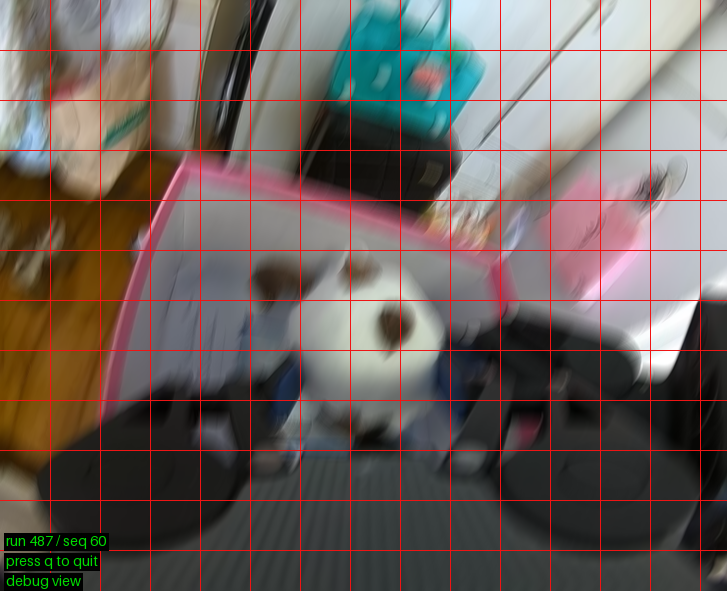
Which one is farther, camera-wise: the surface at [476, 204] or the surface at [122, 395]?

the surface at [476, 204]

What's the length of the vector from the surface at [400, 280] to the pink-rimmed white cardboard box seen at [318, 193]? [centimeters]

5.7 cm

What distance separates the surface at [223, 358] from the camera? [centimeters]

19.5 cm

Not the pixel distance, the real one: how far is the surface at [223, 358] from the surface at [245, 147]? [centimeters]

88.1 cm

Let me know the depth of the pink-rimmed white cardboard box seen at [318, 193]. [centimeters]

15.9 cm

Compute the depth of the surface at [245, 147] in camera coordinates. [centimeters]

90.5 cm

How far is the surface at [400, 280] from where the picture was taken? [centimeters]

15.4 cm

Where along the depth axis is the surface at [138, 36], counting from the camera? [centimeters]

53.3 cm

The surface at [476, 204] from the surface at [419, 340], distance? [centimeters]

114.4 cm

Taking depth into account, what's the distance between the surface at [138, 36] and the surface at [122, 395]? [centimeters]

93.1 cm

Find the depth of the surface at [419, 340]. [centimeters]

13.3 cm

